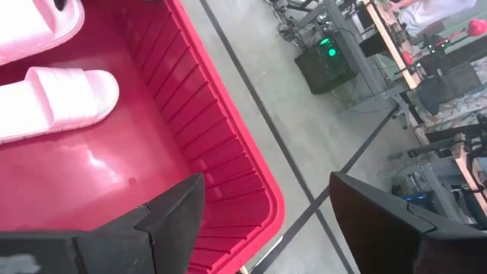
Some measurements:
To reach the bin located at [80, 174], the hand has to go left.
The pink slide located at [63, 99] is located 41.6 centimetres from the end effector's fingertips.
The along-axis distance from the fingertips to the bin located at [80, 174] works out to 27.4 centimetres.
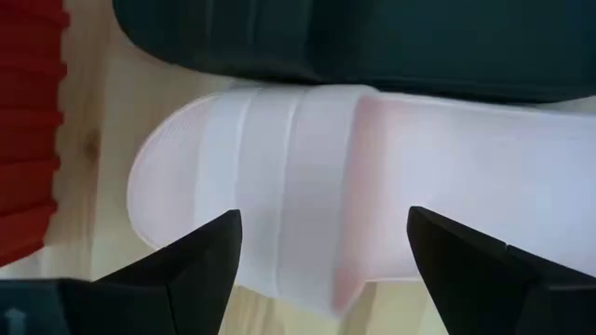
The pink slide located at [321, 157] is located 2.5 centimetres from the end effector's fingertips.
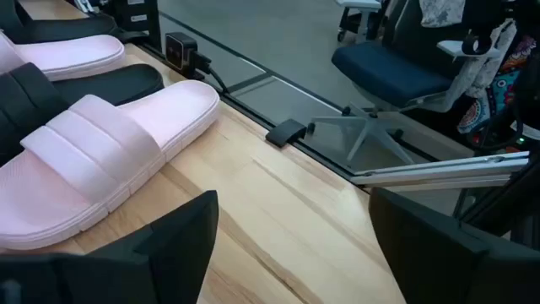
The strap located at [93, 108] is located 23.0 centimetres from the end effector's fingertips.
